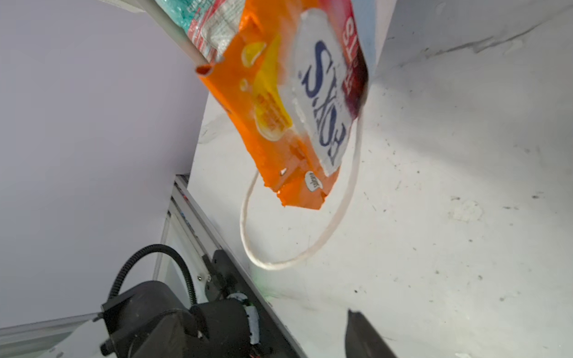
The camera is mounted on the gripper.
What's the distance to the surface at column 212, row 309 from the camera position? I need it in meters.
=> 0.313
What's the front-to-back distance from the surface at column 444, row 18 to the surface at column 307, row 331, relative to the camera? I need it in meters.
=> 0.089
Can you tell how far the table at column 491, row 221 is from the camera? I need it in meters.
=> 0.193
Distance of the surface at column 124, row 129 from the lens? I need it in meters.
=> 0.488
I want to know how far the surface at column 272, row 32 is from the camera. I need it in meters.
=> 0.088
Is the surface at column 236, row 100 or is the surface at column 432, row 7 the farther one from the camera?
=> surface at column 432, row 7
